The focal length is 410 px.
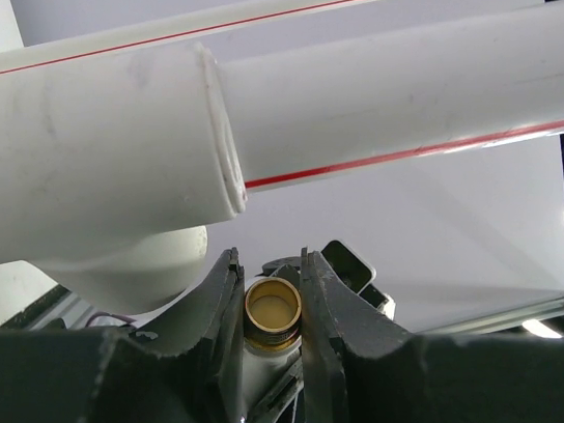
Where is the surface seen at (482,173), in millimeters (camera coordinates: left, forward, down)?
(-399, 808, -75)

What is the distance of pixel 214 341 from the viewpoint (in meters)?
0.076

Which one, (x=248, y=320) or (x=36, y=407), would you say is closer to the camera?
(x=36, y=407)

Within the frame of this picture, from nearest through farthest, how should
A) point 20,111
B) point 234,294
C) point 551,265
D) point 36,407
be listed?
point 36,407, point 20,111, point 234,294, point 551,265

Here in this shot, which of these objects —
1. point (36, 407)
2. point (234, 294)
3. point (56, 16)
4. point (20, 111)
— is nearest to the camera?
point (36, 407)

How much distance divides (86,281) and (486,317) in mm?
954

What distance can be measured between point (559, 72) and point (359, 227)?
0.751 metres

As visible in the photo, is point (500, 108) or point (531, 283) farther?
point (531, 283)

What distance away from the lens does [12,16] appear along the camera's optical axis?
64.5cm

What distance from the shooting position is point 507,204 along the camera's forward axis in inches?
32.56

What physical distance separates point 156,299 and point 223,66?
2.23 inches

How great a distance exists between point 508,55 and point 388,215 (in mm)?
763

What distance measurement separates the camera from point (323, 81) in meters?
0.065

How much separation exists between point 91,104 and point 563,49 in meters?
0.076

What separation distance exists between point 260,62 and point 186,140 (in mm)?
19

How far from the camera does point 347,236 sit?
31.88 inches

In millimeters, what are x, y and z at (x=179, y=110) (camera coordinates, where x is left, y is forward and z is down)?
(15, 61, -15)

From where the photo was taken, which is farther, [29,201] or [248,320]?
[248,320]

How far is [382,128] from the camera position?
6.7 centimetres

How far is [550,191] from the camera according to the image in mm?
830

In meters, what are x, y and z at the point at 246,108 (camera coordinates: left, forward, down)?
(0.006, 0.064, -0.016)

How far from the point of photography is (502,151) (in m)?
0.801

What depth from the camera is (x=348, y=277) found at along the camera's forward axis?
0.981 ft
